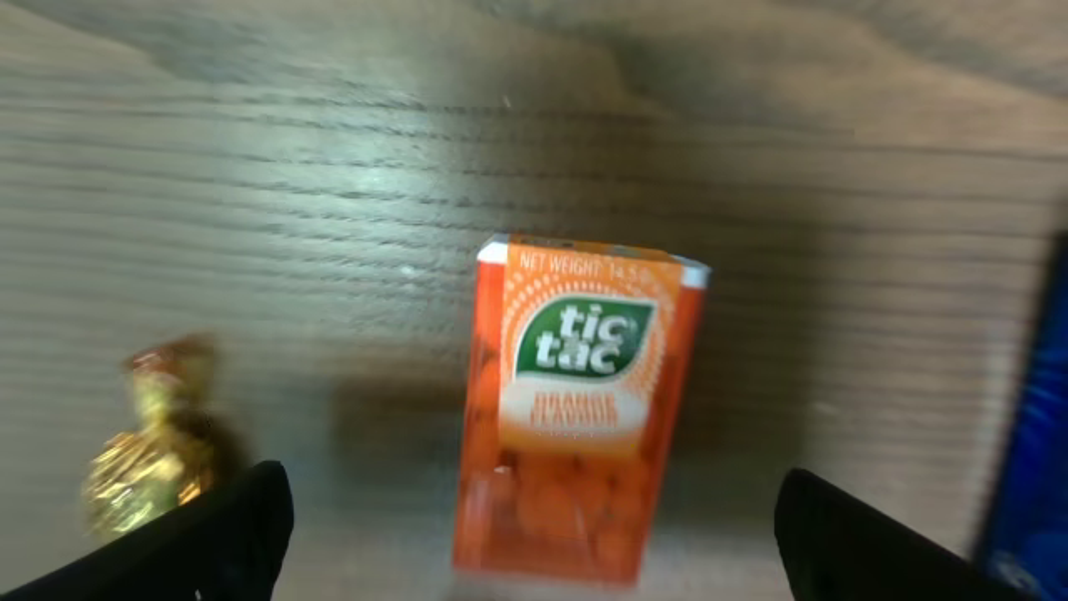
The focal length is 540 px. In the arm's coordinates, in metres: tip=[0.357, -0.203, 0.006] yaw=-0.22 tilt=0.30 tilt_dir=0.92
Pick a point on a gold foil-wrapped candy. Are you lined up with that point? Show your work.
Gold foil-wrapped candy: at (159, 441)
Where the gripper would land: (523, 497)
Gap right in the image ≈ -0.068 m
Gap up in the image ≈ 0.008 m
Image right, in the arm's axes = (cos(yaw), sin(yaw)) = (cos(-0.22), sin(-0.22)) = (0.976, -0.218)
Image up, in the arm's axes = (-sin(yaw), cos(yaw)) = (0.218, 0.976)
Move = gap right × image right + gap up × image up = -0.068 × (0.976, -0.218) + 0.008 × (0.218, 0.976) = (-0.065, 0.023) m
Goal = tip + move = (0.357, -0.203) + (-0.065, 0.023) = (0.292, -0.180) m
Distance to move = √((-0.065)² + 0.023²) = 0.069 m
Lined up (within 0.02 m)? 0.069 ≥ 0.02, so no
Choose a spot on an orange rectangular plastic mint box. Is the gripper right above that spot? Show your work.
Orange rectangular plastic mint box: at (576, 409)
Where the gripper would land: (523, 497)
Gap right in the image ≈ 0.009 m
Gap up in the image ≈ 0.017 m
Image right, in the arm's axes = (cos(yaw), sin(yaw)) = (cos(-0.22), sin(-0.22)) = (0.976, -0.218)
Image up, in the arm's axes = (-sin(yaw), cos(yaw)) = (0.218, 0.976)
Move = gap right × image right + gap up × image up = 0.009 × (0.976, -0.218) + 0.017 × (0.218, 0.976) = (0.012, 0.015) m
Goal = tip + move = (0.357, -0.203) + (0.012, 0.015) = (0.369, -0.188) m
Distance to move = √(0.012² + 0.015²) = 0.019 m
Lined up (within 0.02 m)? 0.019 < 0.02, so yes
